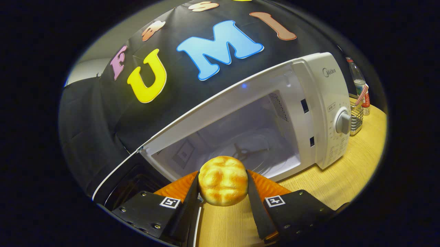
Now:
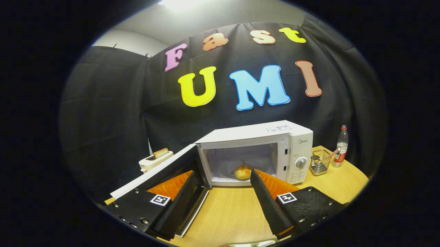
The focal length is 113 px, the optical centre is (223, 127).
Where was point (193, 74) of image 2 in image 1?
[138, 68]
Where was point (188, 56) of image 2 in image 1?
[130, 54]
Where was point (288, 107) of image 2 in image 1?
[265, 55]
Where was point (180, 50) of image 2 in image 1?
[122, 53]
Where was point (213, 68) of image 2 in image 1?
[156, 50]
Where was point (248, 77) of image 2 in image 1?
[199, 40]
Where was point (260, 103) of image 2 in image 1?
[227, 61]
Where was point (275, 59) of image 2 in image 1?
[225, 17]
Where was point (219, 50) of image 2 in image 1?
[158, 33]
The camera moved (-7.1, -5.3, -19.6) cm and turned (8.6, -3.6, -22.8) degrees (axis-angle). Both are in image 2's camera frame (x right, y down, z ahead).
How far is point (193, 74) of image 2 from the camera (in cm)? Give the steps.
In image 1: (138, 68)
Lens distortion: too large to triangulate
Depth ≈ 74.3 cm
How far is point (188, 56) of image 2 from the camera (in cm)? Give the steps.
In image 1: (130, 54)
Lens distortion: too large to triangulate
Depth ≈ 74.3 cm
